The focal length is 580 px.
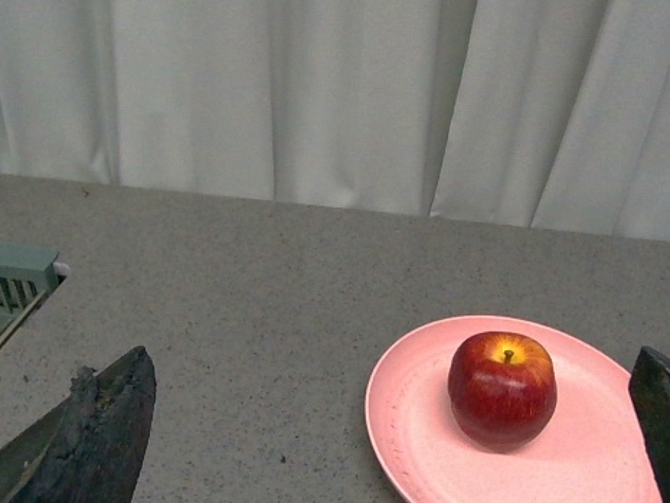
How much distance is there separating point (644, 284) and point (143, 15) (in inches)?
25.27

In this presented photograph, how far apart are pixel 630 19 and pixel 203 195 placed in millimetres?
538

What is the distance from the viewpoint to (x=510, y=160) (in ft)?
2.31

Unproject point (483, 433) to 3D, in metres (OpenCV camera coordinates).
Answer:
(0.104, 0.128, 0.401)

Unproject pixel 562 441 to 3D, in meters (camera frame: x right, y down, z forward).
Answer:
(0.174, 0.145, 0.434)

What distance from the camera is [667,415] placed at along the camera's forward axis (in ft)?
0.29

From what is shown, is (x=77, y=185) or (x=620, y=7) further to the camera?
(x=77, y=185)

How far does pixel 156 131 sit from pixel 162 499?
490 mm

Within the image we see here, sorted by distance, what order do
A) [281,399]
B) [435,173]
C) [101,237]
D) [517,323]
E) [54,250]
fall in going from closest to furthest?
[281,399]
[517,323]
[54,250]
[101,237]
[435,173]

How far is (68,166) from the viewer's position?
78.2 cm

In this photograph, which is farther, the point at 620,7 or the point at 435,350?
the point at 620,7

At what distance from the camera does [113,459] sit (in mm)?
82

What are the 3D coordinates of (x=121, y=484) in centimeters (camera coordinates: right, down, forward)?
(-3.2, 3.5, 8.6)

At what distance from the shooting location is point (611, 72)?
0.62m

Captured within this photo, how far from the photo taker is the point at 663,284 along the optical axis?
25.16 inches

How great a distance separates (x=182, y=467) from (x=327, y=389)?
13.1 centimetres

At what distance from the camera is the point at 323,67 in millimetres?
671

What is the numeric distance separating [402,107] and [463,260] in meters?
0.19

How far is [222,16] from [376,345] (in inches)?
15.84

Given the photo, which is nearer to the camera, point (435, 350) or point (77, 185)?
point (435, 350)

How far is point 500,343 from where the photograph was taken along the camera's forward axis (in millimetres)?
418

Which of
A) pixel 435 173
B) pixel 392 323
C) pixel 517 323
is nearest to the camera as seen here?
pixel 517 323

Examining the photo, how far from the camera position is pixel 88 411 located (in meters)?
0.08
